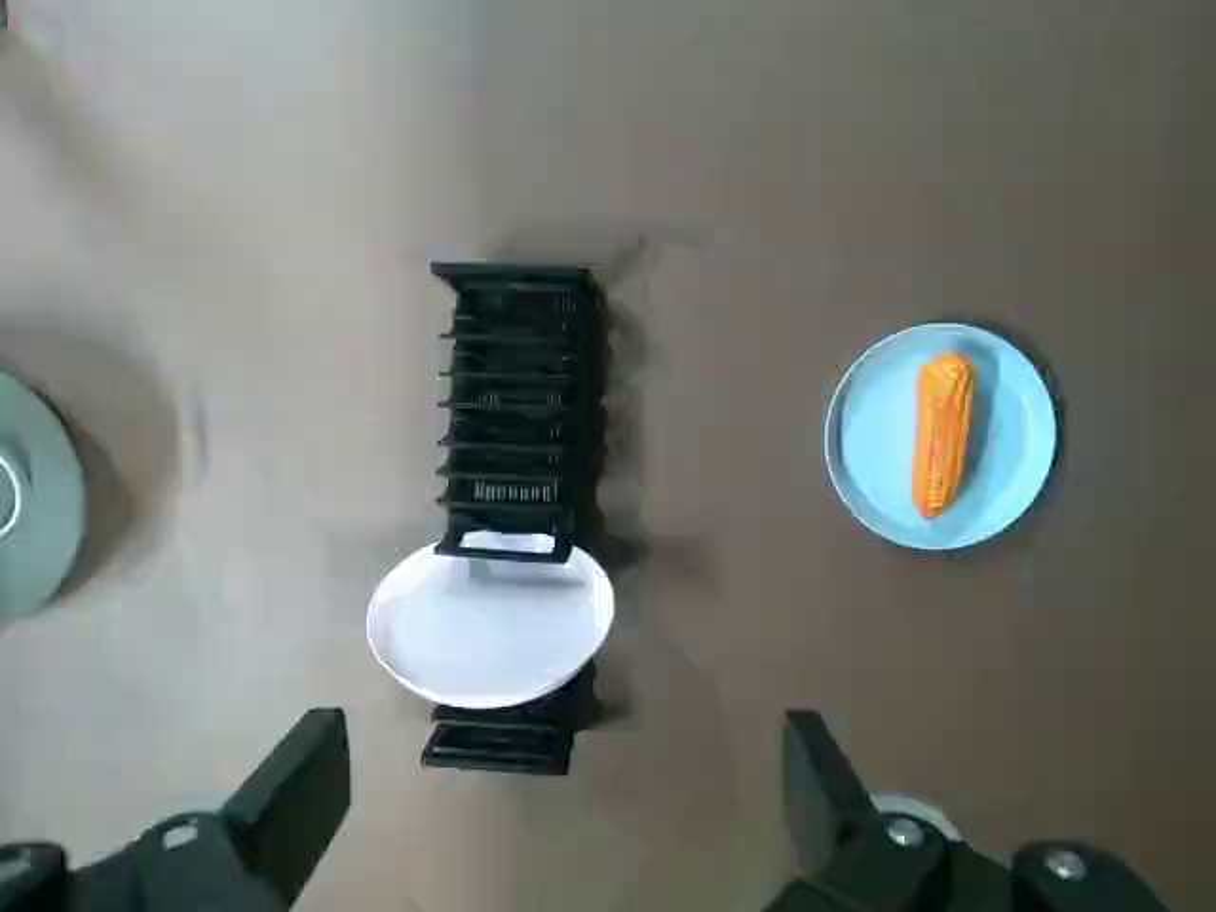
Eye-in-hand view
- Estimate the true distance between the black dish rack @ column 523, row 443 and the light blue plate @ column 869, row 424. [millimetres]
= 288
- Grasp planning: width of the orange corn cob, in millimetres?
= 37
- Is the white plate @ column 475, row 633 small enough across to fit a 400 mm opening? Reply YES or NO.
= YES.
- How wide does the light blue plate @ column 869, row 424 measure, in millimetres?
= 183
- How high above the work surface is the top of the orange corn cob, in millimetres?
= 46
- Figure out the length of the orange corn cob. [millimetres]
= 130
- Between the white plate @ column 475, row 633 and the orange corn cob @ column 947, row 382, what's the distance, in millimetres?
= 412
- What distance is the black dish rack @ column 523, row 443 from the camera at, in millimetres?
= 594
